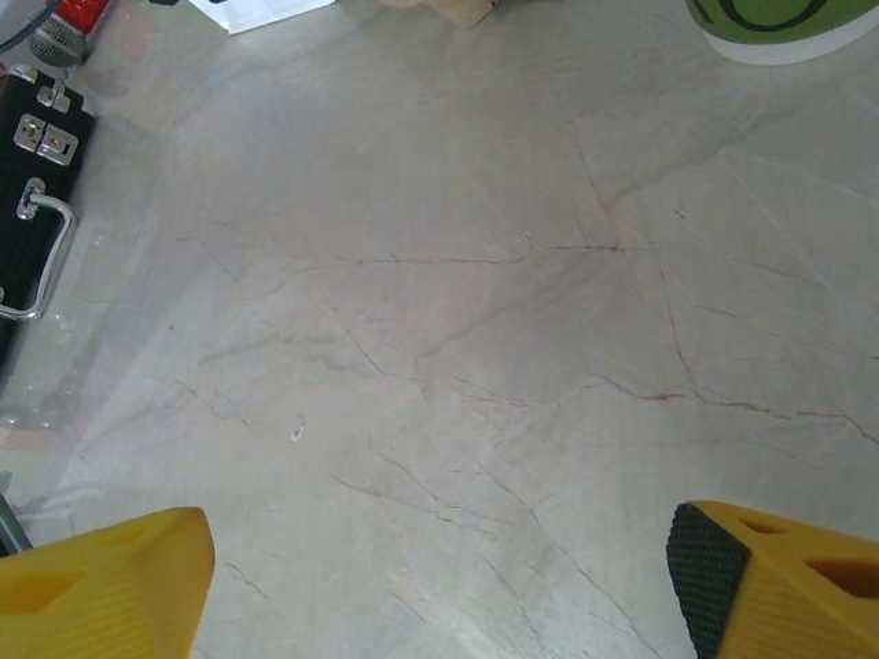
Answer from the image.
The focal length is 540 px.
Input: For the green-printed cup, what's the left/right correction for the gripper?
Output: right: 9.7 cm
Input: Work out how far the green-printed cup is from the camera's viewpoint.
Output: around 15.8 cm
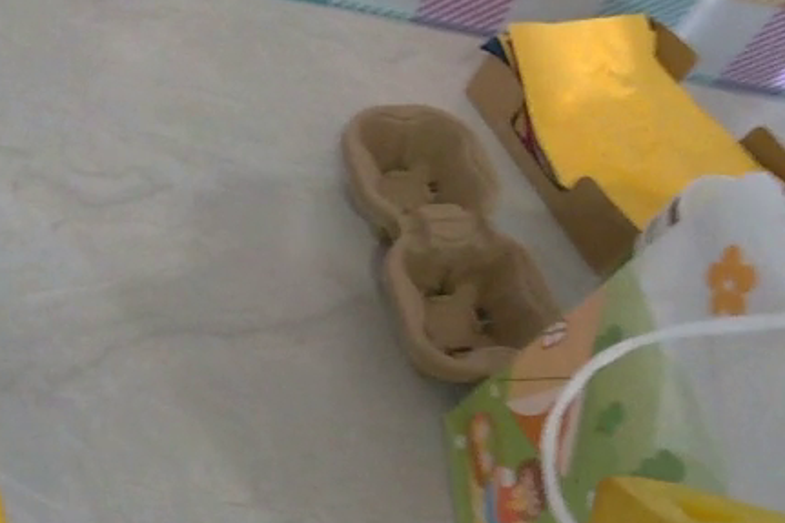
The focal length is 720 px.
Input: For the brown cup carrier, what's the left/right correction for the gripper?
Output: right: 12.4 cm
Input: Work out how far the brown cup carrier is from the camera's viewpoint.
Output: around 49.6 cm
